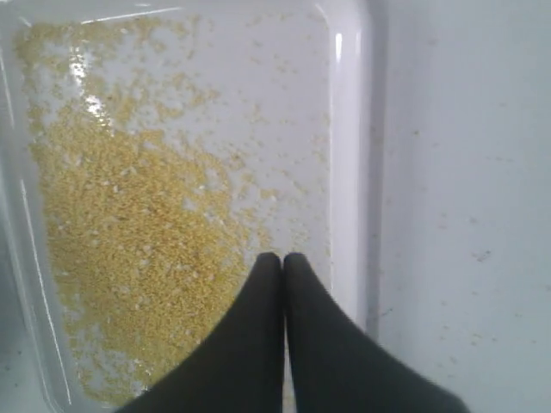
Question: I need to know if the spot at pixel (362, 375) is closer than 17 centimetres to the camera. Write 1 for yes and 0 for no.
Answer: 1

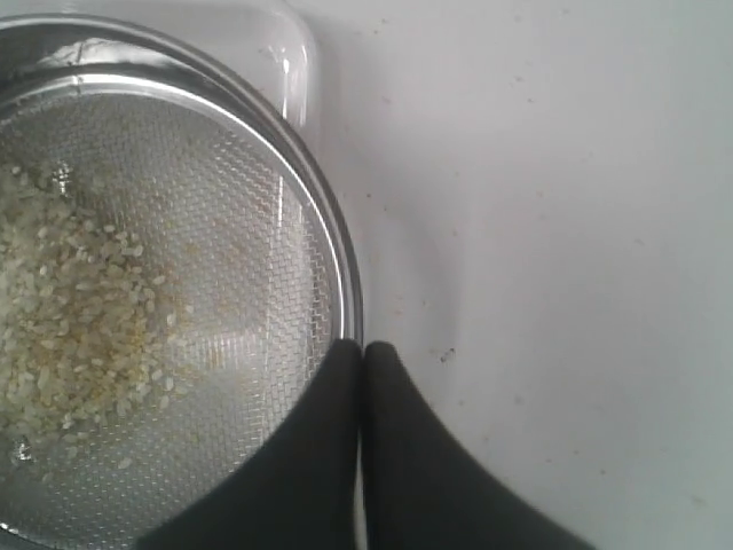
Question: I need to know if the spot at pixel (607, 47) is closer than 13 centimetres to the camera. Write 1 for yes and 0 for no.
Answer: 0

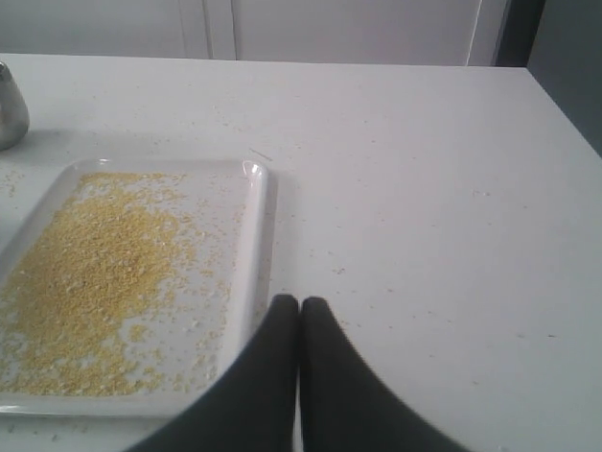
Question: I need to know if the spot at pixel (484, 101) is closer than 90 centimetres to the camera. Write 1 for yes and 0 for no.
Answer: 1

